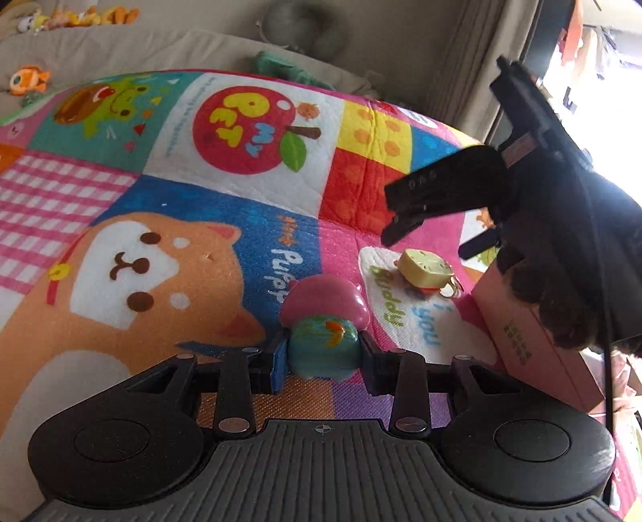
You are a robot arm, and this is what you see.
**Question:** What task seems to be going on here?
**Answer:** Two grippers seem to be handling small objects on a colourful cartoon-print sheet, perhaps picking them up.

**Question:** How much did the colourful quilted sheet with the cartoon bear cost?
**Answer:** Can't tell from the photo.

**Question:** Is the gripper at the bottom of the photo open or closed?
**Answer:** It is partly open, with a rounded pink and teal object between its fingers.

**Question:** Point (306,41) farther than point (297,170) by, in cm? A rough figure will do.
**Answer:** Roughly 52 centimetres farther from the camera.

